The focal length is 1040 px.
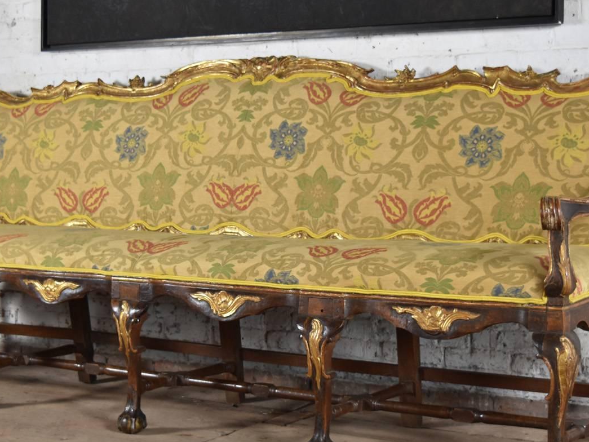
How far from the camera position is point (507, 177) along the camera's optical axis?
314cm

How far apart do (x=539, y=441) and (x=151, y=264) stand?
1242 mm

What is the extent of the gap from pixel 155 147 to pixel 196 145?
170 mm

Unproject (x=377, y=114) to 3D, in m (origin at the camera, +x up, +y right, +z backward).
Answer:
(0.34, 0.26, -3.37)

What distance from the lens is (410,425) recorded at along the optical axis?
3.22 metres

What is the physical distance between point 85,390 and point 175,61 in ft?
4.24

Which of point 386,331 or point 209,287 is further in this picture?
point 386,331

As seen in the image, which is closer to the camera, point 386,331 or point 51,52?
point 386,331

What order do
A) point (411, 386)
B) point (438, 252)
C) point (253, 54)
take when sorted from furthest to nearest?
1. point (253, 54)
2. point (411, 386)
3. point (438, 252)

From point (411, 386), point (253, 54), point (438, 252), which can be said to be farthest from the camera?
point (253, 54)

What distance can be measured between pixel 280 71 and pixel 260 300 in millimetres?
1021

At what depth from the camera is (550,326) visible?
8.12ft

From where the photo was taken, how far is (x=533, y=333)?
2.51 m

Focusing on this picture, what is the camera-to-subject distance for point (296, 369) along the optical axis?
370cm

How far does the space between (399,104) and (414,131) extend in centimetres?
12

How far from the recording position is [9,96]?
409 cm

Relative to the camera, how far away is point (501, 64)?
3413mm

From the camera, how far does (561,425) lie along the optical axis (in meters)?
2.53

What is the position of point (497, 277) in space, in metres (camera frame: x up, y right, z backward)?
(-0.14, 0.49, -2.54)

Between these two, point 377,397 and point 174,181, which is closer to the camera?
point 377,397

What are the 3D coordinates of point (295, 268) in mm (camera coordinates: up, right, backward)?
(-128, 1, -2787)

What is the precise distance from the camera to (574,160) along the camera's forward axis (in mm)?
3077

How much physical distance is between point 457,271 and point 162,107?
1.55m
